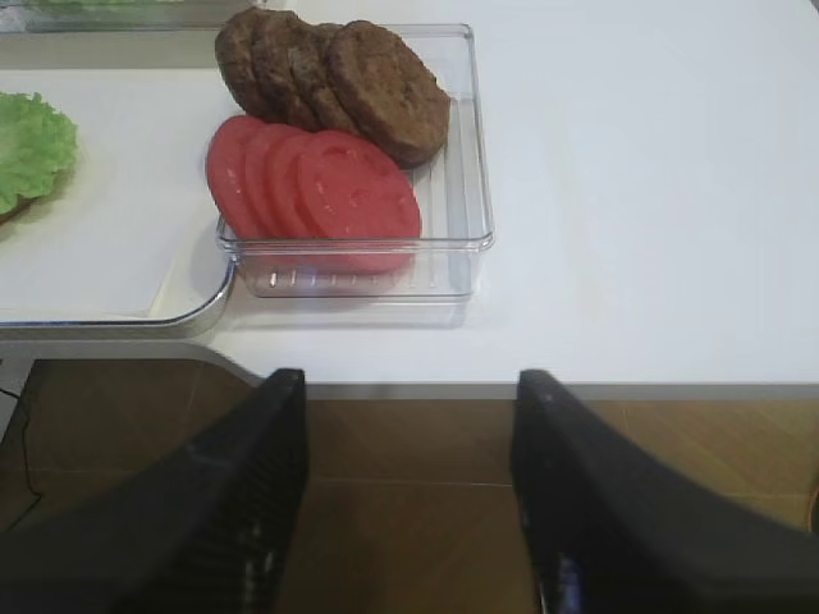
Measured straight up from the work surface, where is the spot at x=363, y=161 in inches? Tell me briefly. Measured up from the work surface, the spot at x=363, y=161 is at 1.4 in.
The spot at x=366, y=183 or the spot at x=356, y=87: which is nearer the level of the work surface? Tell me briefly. Of the spot at x=366, y=183 and the spot at x=356, y=87, the spot at x=366, y=183 is lower.
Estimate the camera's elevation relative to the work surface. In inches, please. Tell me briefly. The camera is 10.7 in above the work surface.
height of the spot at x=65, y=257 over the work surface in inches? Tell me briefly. Measured up from the work surface, the spot at x=65, y=257 is at 0.0 in.
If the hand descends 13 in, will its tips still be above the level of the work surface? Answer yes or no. no
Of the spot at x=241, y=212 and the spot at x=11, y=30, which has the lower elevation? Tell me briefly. Of the spot at x=241, y=212 and the spot at x=11, y=30, the spot at x=11, y=30 is lower.
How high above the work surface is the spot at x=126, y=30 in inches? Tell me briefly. Relative to the work surface, the height of the spot at x=126, y=30 is 0.9 in.
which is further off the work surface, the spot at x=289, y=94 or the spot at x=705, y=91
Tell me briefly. Of the spot at x=289, y=94 and the spot at x=705, y=91, the spot at x=289, y=94 is higher.
